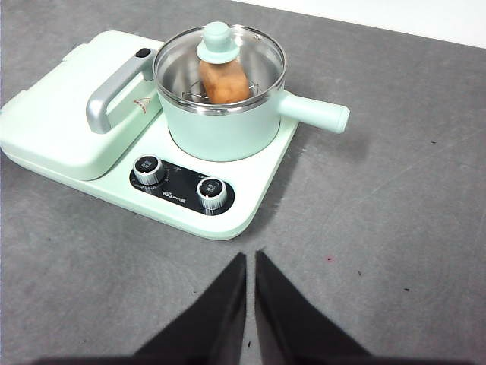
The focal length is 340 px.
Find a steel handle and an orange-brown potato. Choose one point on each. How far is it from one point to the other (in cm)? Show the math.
Steel handle: at (98, 106), depth: about 39.4 cm
Orange-brown potato: at (224, 84), depth: about 39.8 cm
Gap across the image: about 14.6 cm
Depth gap = 39.8 - 39.4 = 0.4 cm
Straight-line distance = sqrt(gap across the image^2 + depth gap^2) = sqrt(14.6^2 + 0.4^2) = 14.6 cm
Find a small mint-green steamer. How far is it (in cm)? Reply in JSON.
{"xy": [221, 125], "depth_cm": 37.9}
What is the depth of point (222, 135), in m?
0.39
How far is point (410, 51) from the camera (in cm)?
65.5
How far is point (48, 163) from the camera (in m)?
0.41
